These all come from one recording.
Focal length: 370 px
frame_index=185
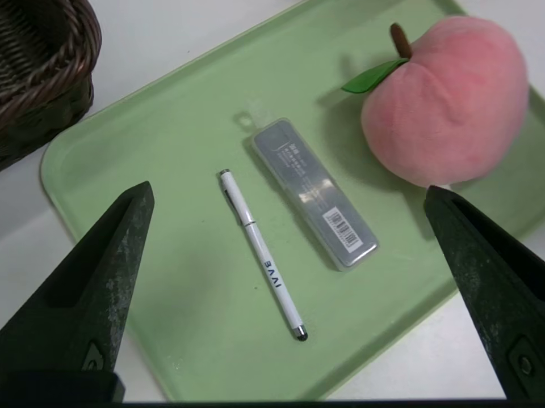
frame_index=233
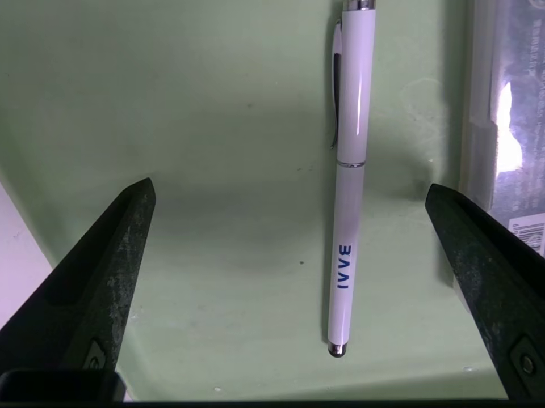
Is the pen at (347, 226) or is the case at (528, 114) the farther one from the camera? pen
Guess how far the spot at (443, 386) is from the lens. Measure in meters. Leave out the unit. 0.179
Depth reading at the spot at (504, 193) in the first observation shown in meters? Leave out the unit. 0.304
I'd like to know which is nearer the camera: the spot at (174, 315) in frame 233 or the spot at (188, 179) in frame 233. spot at (188, 179) in frame 233
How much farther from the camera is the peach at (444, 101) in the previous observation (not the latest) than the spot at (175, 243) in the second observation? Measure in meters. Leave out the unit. 0.089
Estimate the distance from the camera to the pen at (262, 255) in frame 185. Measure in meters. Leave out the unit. 0.270
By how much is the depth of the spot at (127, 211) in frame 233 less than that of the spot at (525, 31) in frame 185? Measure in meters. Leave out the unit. 0.249
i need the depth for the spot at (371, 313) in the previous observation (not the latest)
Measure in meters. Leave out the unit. 0.272
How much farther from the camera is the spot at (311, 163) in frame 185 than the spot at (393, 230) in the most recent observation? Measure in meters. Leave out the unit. 0.144
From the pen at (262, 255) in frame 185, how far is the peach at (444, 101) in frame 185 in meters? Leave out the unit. 0.158
